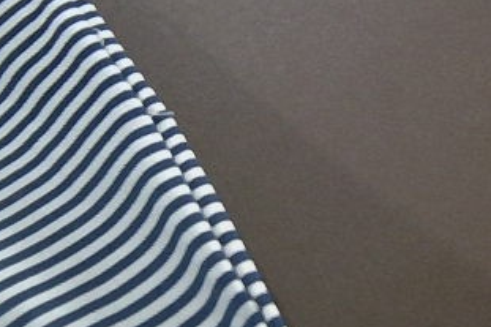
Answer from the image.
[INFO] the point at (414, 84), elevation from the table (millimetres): 0
